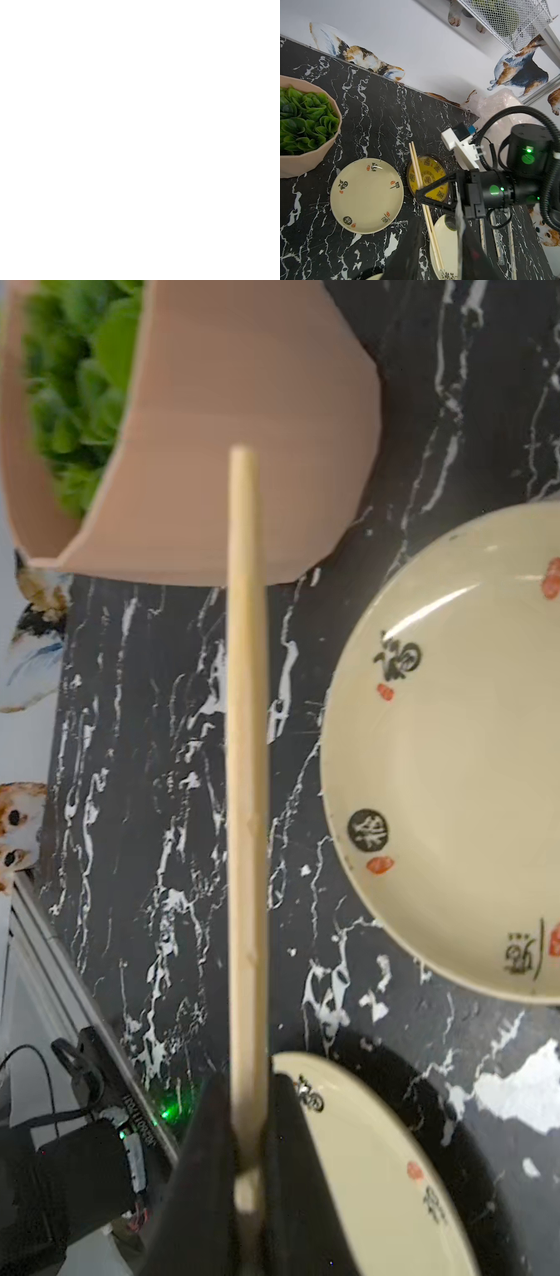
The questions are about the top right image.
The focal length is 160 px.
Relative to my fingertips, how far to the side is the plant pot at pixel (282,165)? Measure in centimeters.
Left: 22.3 cm.

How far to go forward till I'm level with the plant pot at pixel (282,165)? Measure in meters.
0.117 m.

